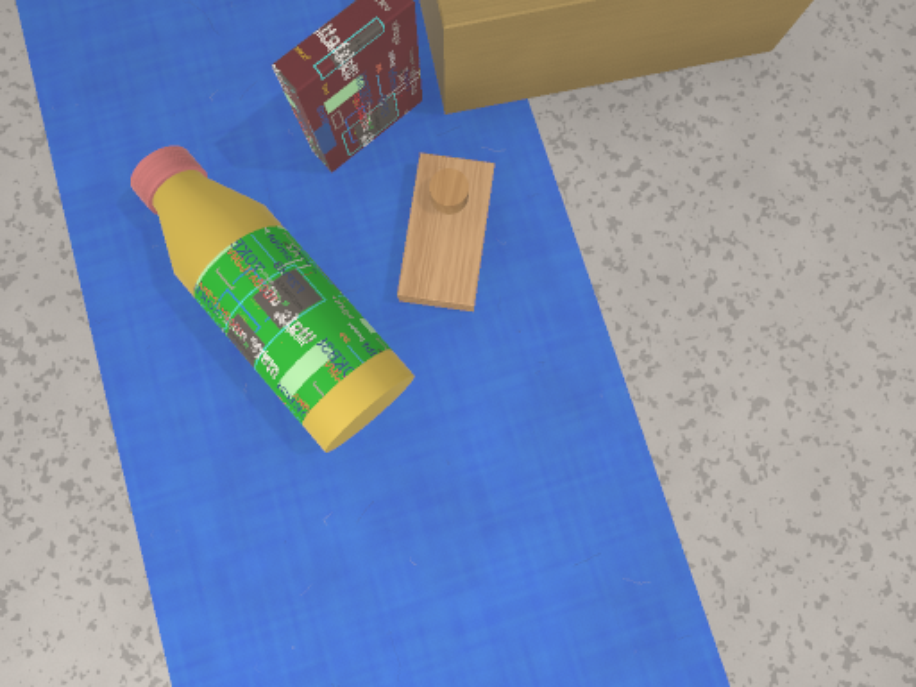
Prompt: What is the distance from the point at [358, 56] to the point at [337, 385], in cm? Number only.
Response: 13.1

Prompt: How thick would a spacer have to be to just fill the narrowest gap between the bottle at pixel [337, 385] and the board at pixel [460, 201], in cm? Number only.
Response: 2.0

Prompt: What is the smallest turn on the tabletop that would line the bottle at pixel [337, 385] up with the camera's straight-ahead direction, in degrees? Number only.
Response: 46

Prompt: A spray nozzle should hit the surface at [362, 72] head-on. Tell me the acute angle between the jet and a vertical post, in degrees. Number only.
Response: 90

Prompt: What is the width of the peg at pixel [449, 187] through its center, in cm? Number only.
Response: 1.8

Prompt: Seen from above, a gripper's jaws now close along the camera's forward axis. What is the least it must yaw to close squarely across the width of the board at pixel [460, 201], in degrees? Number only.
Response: 82

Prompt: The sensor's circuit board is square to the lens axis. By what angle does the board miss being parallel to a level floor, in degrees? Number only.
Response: 9

